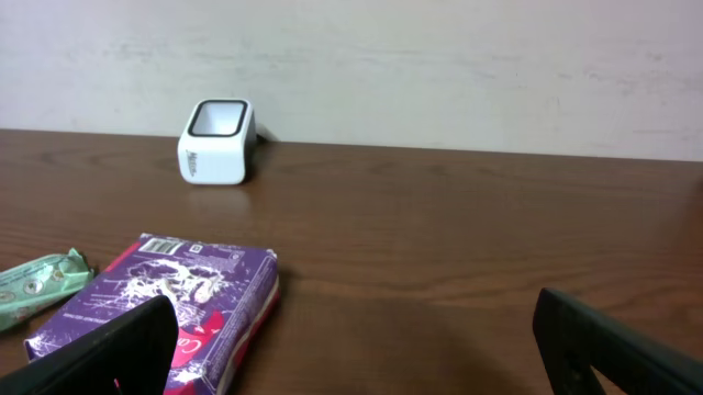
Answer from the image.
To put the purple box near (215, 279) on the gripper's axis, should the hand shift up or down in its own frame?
down
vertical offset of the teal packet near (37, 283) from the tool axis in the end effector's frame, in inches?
4.4 inches down
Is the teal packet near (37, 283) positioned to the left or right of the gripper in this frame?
left
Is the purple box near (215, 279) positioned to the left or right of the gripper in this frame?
left
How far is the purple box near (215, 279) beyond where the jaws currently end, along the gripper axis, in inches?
about 5.2 inches
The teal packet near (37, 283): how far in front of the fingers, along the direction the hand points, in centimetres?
about 15.8 centimetres
